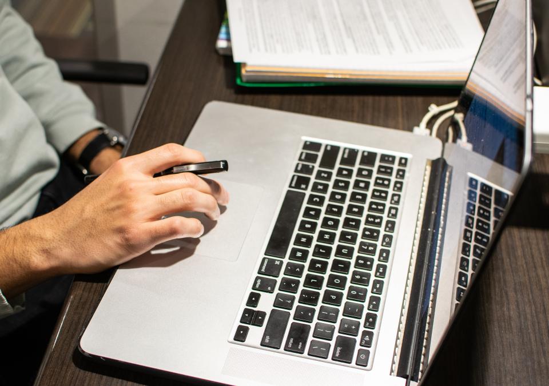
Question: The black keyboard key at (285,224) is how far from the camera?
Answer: 64.9 cm

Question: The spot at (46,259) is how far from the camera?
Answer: 63.4 cm

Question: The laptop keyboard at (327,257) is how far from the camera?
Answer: 62.4 cm

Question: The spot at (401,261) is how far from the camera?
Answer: 62.5 cm

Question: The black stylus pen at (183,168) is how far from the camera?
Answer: 63.9 cm

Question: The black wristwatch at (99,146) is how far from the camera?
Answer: 85.6 cm

